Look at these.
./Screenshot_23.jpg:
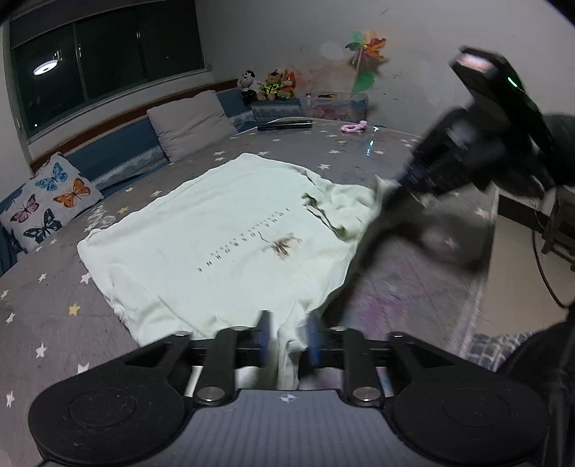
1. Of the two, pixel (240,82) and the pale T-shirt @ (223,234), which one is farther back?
pixel (240,82)
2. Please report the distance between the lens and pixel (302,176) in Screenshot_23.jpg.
44.0 cm
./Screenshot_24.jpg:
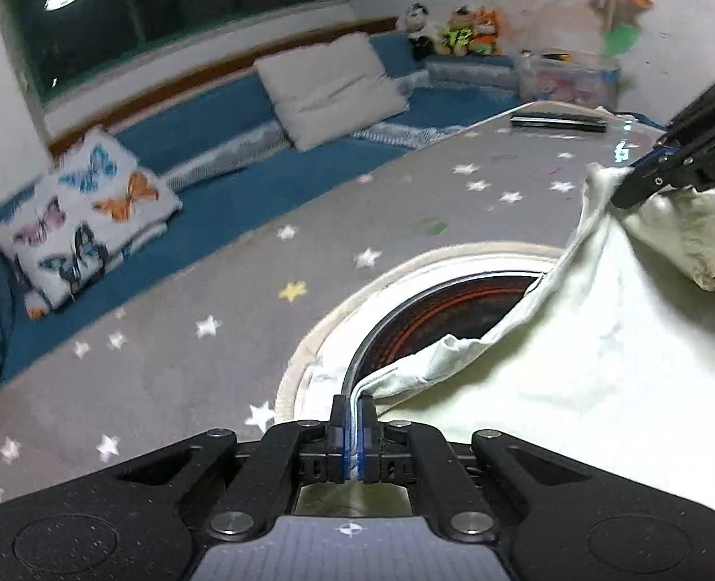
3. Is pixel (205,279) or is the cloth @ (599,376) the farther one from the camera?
pixel (205,279)
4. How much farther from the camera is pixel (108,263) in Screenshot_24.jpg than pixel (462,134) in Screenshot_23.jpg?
96.2 cm
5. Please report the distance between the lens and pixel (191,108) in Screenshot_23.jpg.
168.5 cm
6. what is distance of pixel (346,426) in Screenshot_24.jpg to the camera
12.0 cm
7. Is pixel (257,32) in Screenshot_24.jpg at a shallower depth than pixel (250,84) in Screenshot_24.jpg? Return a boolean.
false
